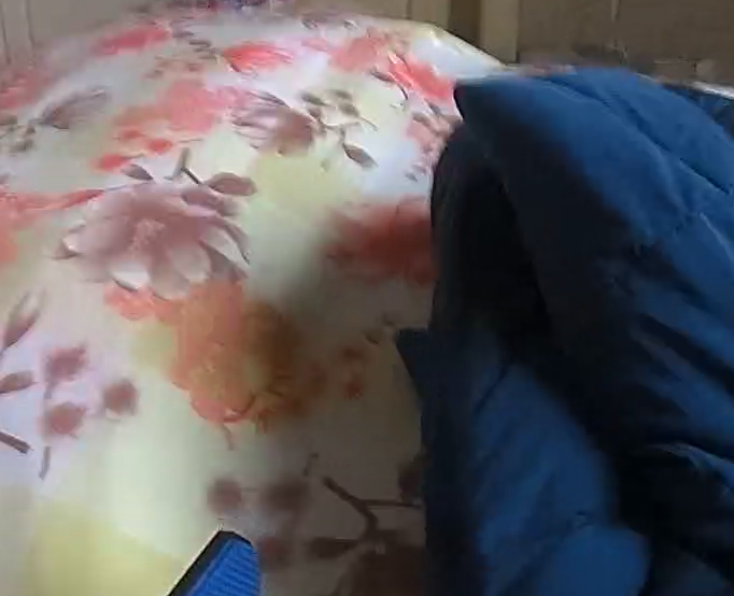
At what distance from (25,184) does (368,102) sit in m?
0.216

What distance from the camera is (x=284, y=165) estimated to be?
1.066ft

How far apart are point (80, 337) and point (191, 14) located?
40.5 centimetres

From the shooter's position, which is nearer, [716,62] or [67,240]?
[67,240]

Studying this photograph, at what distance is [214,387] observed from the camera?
21.6cm

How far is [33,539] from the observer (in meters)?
0.156

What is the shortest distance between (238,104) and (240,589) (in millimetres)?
300

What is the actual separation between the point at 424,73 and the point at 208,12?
20.3 centimetres

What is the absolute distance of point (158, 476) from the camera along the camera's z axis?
7.22 inches

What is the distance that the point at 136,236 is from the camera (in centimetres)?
25.6

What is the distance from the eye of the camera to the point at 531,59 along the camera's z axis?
3.754 feet

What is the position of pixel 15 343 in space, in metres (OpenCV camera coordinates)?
(-0.124, 0.013, 0.208)

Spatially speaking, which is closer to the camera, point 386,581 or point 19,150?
point 386,581

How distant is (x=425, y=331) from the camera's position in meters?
0.254

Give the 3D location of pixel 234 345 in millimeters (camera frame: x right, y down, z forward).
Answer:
(-47, 16, 231)

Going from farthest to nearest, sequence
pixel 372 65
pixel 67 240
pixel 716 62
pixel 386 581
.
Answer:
pixel 716 62 > pixel 372 65 > pixel 67 240 > pixel 386 581

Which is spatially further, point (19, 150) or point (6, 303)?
point (19, 150)

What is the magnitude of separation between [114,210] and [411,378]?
0.145m

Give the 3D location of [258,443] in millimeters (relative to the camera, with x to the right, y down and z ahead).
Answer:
(-35, 45, 207)

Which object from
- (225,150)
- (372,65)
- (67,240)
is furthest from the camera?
(372,65)

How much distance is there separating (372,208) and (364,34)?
0.241 m

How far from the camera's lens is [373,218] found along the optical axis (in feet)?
1.054

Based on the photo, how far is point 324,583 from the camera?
17.0 cm
